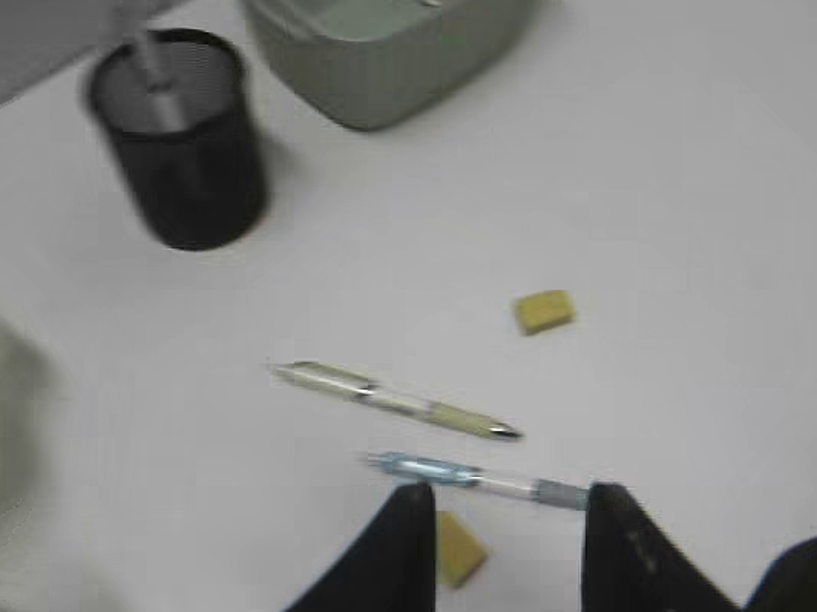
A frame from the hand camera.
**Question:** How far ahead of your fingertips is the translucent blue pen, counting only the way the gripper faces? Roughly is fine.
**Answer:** Approx. 250 millimeters.

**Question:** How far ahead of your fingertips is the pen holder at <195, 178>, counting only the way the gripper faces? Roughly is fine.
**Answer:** Approx. 318 millimeters.

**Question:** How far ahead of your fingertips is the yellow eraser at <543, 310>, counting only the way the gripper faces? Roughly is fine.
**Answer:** Approx. 316 millimeters.

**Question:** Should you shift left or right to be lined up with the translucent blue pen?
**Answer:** Left.

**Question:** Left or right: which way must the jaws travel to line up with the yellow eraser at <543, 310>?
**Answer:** Right.

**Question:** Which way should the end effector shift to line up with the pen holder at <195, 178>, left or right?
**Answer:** Left.

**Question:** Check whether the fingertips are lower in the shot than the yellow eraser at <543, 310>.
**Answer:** Yes.

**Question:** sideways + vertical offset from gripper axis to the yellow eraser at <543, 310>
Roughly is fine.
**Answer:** 27 millimeters to the right, 72 millimeters down.

